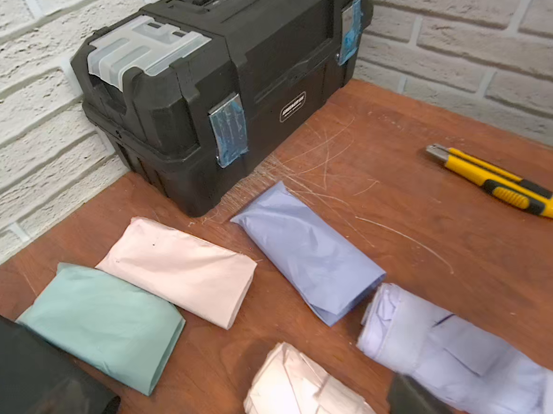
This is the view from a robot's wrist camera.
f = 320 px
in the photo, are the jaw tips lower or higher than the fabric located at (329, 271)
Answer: Lower.
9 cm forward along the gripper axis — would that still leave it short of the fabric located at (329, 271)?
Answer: Yes.
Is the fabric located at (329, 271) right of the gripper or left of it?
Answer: Right.
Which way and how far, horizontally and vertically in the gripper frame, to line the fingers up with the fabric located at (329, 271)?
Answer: 9.5 cm to the right, 11.8 cm down.
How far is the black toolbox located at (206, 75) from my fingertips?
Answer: 28.5 cm.
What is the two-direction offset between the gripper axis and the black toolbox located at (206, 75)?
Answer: 3.3 cm to the left, 5.6 cm up.
